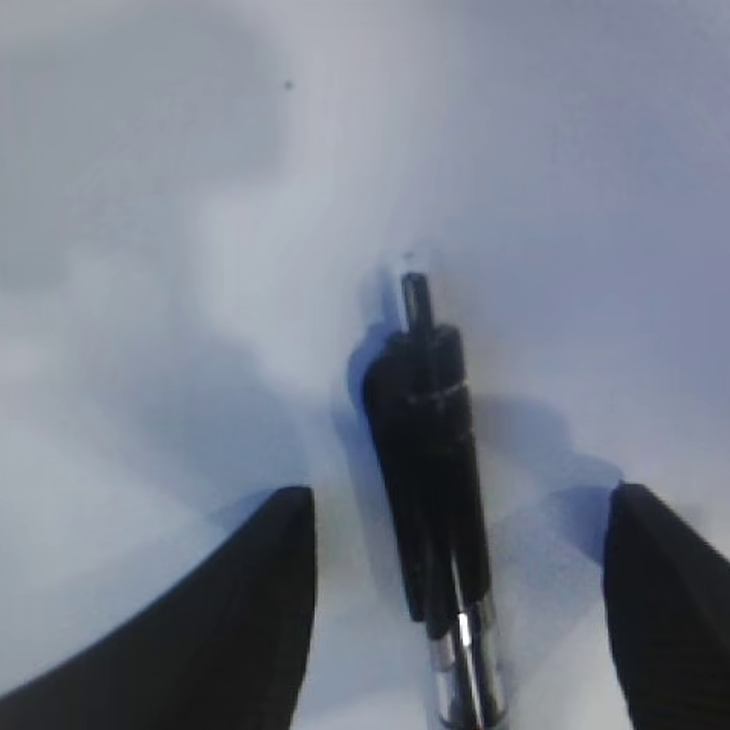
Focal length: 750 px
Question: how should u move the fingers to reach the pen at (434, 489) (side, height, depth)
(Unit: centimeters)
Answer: left: 0 cm; up: 1 cm; back: 0 cm

